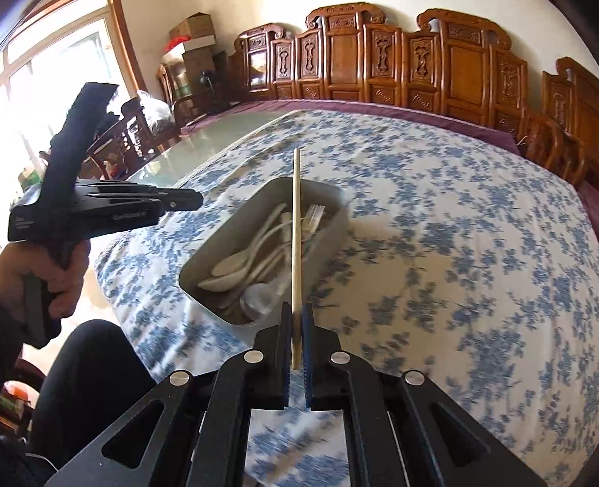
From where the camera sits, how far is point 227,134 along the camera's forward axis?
28.48 inches

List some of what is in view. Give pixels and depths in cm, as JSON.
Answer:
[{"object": "chopstick", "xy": [296, 231], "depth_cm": 16.0}]

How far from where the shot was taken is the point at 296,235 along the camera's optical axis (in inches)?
6.24

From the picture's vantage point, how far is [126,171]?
104.4cm

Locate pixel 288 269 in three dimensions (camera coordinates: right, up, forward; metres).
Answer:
(-0.012, -0.031, 0.276)

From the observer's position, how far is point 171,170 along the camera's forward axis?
60.4 centimetres

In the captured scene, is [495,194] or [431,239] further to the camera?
[495,194]

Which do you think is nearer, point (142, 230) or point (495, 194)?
point (495, 194)

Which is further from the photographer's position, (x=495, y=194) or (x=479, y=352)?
(x=495, y=194)

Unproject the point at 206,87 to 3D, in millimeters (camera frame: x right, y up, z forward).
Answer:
(-731, 1251, 1495)

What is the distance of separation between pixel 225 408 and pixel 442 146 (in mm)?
609

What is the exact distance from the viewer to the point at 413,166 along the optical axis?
407 millimetres

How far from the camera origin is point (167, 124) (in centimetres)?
151.4

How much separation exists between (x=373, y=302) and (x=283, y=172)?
1.030ft

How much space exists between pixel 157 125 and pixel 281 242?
6.121 ft

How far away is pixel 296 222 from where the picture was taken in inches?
6.48

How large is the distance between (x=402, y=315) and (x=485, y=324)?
102mm

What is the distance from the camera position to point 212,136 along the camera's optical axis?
746 mm
